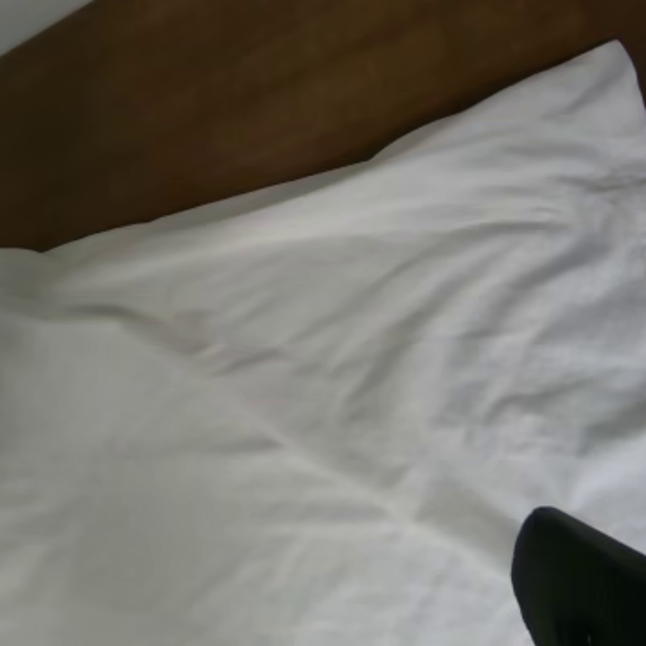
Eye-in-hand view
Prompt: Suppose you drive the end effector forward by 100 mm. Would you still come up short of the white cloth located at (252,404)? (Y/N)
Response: Y

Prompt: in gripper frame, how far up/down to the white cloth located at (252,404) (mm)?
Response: Move the gripper 111 mm down.

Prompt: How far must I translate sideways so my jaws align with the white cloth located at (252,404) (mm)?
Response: 3 mm right, roughly.

